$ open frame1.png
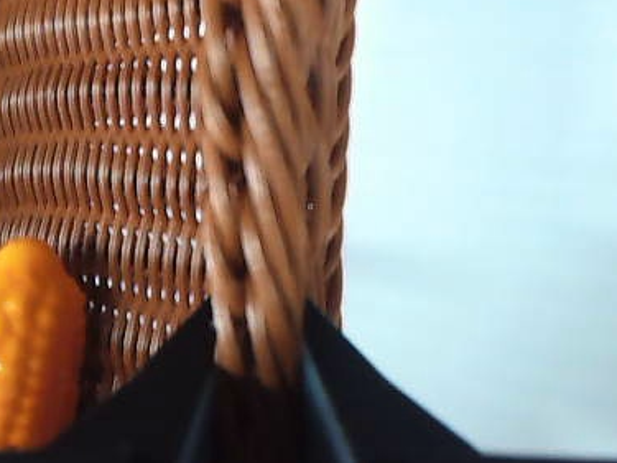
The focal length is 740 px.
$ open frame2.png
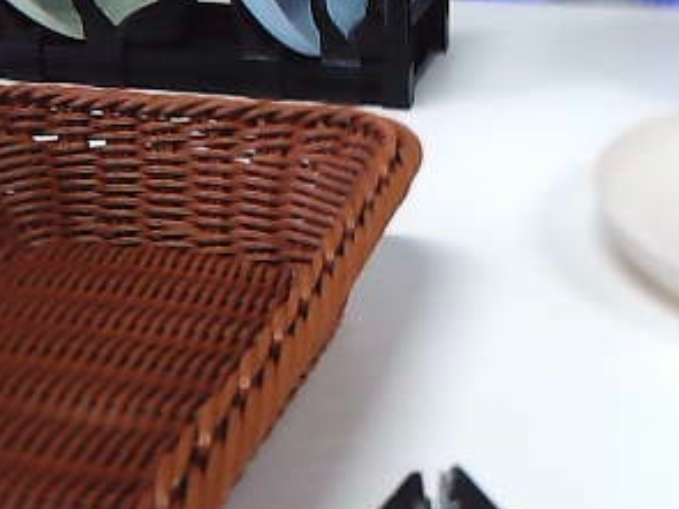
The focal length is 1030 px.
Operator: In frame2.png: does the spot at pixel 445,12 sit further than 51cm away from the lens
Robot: yes
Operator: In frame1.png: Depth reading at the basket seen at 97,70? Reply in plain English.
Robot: Measured from the camera, the basket seen at 97,70 is 20.3cm away.
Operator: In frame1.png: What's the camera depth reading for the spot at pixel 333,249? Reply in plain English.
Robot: The scene depth at the spot at pixel 333,249 is 13.8cm.
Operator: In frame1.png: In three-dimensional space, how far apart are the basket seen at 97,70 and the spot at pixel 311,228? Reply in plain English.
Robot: The Euclidean distance from the basket seen at 97,70 to the spot at pixel 311,228 measures 11.0cm.
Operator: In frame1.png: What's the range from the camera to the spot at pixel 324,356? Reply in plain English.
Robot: The depth of the spot at pixel 324,356 is 10.7cm.
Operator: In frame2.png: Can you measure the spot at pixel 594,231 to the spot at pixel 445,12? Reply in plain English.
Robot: Straight-line distance, the spot at pixel 594,231 to the spot at pixel 445,12: 26.2cm.
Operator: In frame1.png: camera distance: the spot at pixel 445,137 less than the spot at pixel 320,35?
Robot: no
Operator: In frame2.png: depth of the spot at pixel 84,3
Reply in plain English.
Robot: Looking through the camera, the spot at pixel 84,3 is about 61.1cm away.
